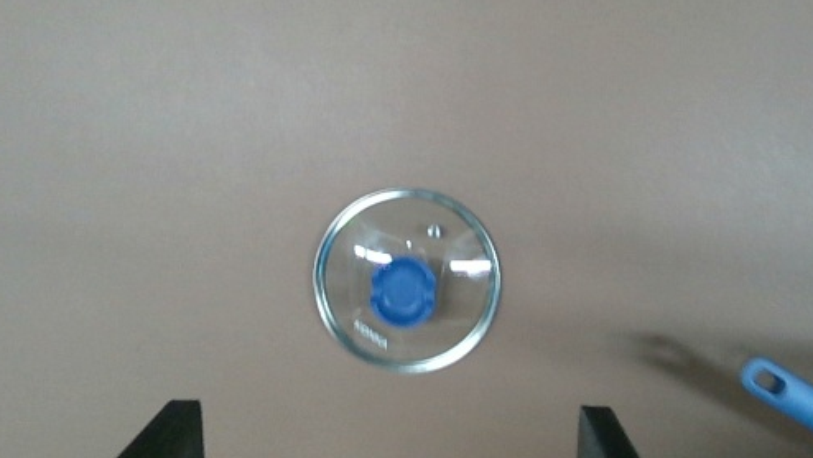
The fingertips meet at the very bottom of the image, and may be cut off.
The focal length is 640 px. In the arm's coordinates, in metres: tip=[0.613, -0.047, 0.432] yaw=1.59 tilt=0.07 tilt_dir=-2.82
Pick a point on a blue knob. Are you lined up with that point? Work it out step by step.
Blue knob: pixel (402, 284)
Spot straight below the gripper: (431, 259)
Error right in the image ~ -0.024 m
Error up in the image ~ -0.015 m
Image right, in the arm's axes = (cos(yaw), sin(yaw)) = (cos(1.59), sin(1.59)) = (-0.019, 1.000)
Image up, in the arm's axes = (-sin(yaw), cos(yaw)) = (-1.000, -0.019)
Move = error right * image right + error up * image up = -0.024 * (-0.019, 1.000) + (-0.015) * (-1.000, -0.019) = (0.015, -0.024) m
Goal = tip + move = (0.613, -0.047) + (0.015, -0.024) = (0.628, -0.071) m
Distance to move = sqrt(0.015**2 + (-0.024)**2) = 0.028 m
Lined up (within 0.02 m)? 0.028 >= 0.02, so no
